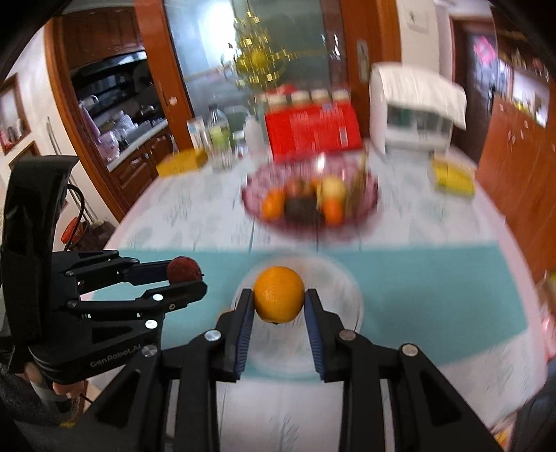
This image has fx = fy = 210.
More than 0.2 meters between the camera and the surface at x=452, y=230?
yep
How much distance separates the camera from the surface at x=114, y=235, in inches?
20.5 inches
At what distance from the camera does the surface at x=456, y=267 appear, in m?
0.298 meters
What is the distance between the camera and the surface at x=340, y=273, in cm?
34.2 centimeters
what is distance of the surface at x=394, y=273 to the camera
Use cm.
32.3 centimeters
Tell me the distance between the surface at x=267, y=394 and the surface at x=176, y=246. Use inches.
14.0 inches
